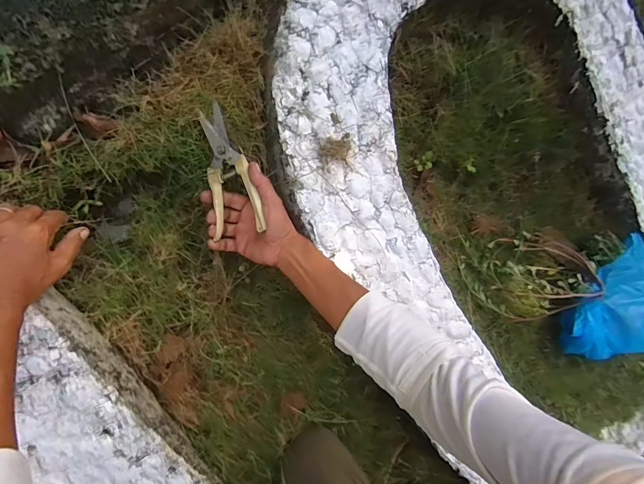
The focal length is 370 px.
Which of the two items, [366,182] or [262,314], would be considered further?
[262,314]

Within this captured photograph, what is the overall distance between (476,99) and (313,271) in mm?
522

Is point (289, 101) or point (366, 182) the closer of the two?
point (289, 101)

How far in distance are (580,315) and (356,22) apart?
27.25 inches

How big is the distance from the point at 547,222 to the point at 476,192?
0.173m

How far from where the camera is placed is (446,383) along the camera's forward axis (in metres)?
0.342

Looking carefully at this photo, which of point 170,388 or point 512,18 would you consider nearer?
point 170,388

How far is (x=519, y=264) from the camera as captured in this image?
0.826m

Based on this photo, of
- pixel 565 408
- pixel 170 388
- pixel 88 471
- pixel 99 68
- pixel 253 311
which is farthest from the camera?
pixel 565 408

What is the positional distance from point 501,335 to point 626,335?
0.228 metres

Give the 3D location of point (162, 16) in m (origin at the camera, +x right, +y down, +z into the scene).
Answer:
(-0.201, -0.284, 0.457)

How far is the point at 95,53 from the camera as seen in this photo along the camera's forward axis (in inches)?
17.25

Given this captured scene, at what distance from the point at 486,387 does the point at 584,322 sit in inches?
21.46

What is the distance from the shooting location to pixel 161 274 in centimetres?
50.1

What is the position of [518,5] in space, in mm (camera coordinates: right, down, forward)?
(345, -415, 649)

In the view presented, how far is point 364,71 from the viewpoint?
1.626 feet

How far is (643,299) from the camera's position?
2.554ft

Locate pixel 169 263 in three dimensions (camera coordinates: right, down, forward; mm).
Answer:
(-214, 31, 511)

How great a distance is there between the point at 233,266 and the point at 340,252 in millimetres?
171

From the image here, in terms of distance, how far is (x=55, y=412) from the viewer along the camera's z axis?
39.2cm

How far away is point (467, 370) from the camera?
34.9 centimetres

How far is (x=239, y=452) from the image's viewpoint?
53.9cm

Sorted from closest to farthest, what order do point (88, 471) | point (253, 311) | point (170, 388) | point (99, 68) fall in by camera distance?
point (88, 471), point (99, 68), point (170, 388), point (253, 311)
